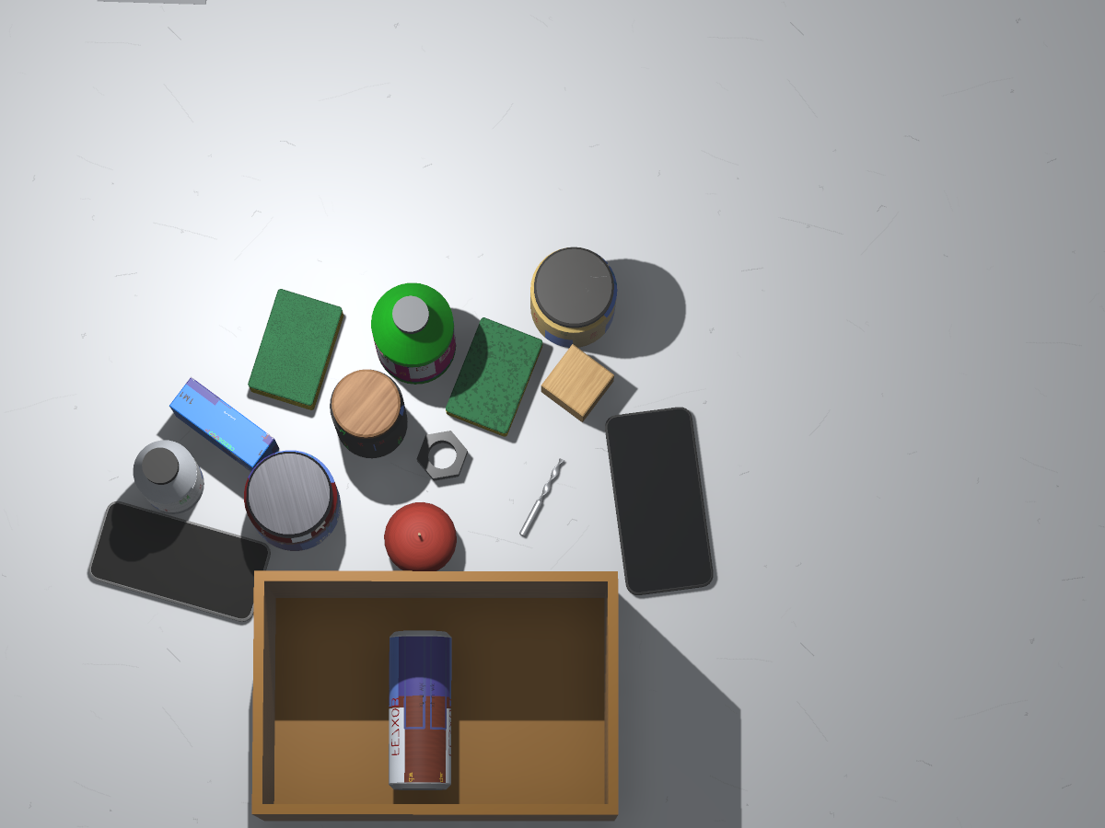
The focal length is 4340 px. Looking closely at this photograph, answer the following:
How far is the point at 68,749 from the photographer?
12.228 ft

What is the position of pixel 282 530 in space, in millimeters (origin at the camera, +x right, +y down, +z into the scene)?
(-227, 98, 3650)

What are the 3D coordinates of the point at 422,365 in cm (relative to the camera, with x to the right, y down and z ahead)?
(-11.0, -4.1, 365.8)

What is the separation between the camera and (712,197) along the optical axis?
3791 mm

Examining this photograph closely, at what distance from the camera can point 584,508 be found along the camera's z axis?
3.756 meters

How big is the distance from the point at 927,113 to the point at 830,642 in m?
0.473

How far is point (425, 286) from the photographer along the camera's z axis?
3.648 meters

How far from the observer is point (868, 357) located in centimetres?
377.4

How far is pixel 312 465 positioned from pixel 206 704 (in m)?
0.240

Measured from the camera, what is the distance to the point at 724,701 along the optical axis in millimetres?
3736

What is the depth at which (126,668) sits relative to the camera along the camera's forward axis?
147.09 inches

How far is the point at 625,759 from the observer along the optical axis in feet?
12.234

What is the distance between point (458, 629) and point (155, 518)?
279 millimetres

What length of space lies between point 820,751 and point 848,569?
0.159 m
